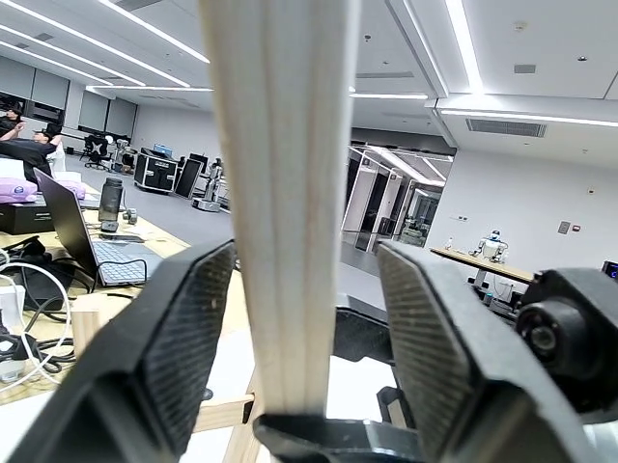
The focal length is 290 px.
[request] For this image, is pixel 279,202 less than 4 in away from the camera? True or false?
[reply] True.
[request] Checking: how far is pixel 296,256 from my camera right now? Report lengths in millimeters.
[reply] 62 mm.
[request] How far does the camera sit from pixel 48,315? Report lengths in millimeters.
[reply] 559 mm.
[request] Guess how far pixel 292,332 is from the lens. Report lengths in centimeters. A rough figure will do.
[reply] 8 cm.
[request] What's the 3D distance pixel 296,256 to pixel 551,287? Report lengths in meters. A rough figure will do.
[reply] 0.09 m.
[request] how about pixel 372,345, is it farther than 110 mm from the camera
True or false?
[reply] True.
